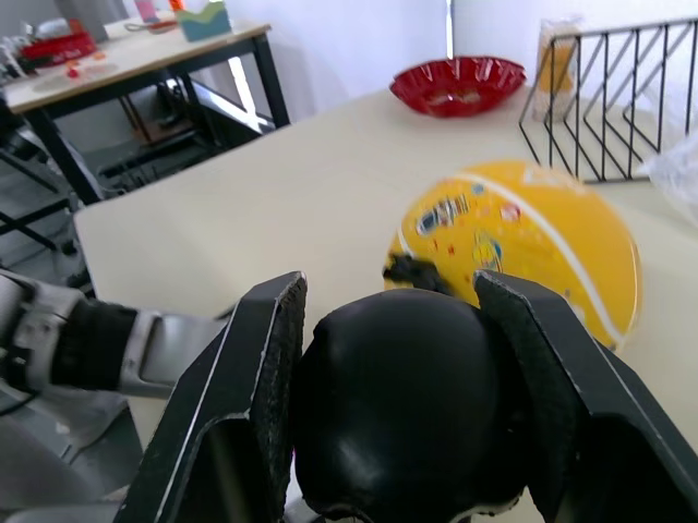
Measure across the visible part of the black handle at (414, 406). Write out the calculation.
True size ≈ 4.0 cm
Edges: (293, 406), (520, 406)
Size in pixels = 520 − 293 = 227 px
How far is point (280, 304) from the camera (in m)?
0.078
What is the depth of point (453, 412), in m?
0.068
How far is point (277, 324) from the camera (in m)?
0.074
